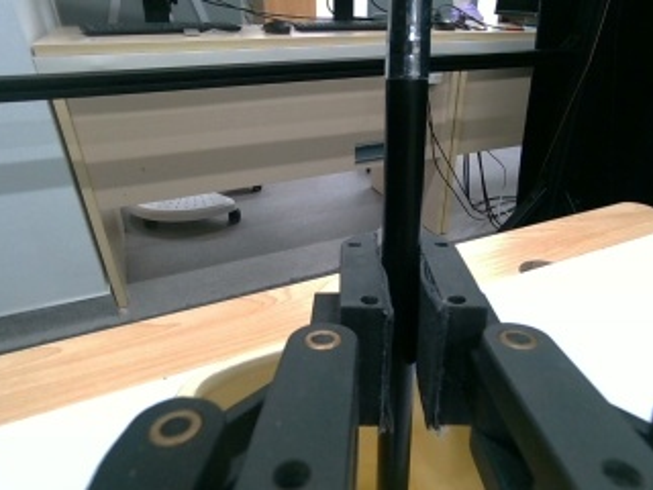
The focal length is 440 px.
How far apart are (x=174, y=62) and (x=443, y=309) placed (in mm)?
1189

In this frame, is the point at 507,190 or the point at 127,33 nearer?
the point at 127,33

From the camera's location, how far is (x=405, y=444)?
100mm

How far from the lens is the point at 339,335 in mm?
74

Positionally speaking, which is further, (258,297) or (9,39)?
(9,39)

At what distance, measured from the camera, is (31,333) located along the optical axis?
49.52 inches

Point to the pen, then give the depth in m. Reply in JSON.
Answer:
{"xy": [405, 184], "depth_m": 0.089}

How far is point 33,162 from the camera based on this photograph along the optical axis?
1113mm

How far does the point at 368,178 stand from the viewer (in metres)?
2.335

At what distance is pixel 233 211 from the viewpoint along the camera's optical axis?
74.59 inches

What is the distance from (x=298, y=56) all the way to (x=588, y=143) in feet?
2.974

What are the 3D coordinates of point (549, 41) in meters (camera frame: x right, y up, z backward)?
(0.642, 0.584, -1.231)

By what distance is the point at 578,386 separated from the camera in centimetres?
5.9

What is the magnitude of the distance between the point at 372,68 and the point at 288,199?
1.151 meters

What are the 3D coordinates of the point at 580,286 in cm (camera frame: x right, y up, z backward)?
(21.6, -3.6, -36.4)

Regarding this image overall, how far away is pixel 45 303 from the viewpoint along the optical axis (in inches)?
51.11

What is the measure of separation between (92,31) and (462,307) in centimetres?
148.4

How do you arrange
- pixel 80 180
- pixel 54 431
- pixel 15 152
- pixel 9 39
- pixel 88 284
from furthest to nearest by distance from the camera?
pixel 88 284 > pixel 80 180 > pixel 15 152 > pixel 9 39 > pixel 54 431
